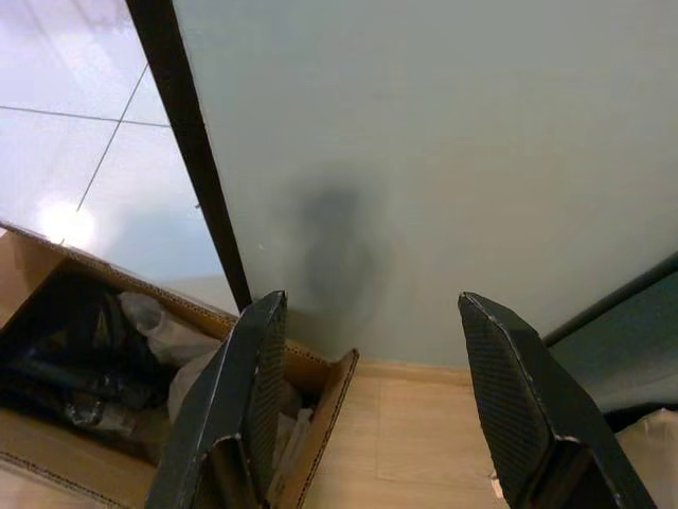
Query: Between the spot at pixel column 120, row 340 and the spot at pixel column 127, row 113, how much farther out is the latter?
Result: 50.2 cm
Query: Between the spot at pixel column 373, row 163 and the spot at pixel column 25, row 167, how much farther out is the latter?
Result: 63.2 cm
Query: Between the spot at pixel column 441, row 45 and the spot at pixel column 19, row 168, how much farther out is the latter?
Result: 71.5 cm
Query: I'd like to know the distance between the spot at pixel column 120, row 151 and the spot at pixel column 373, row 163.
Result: 87.4 cm
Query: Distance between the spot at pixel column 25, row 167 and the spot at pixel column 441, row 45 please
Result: 103.5 cm
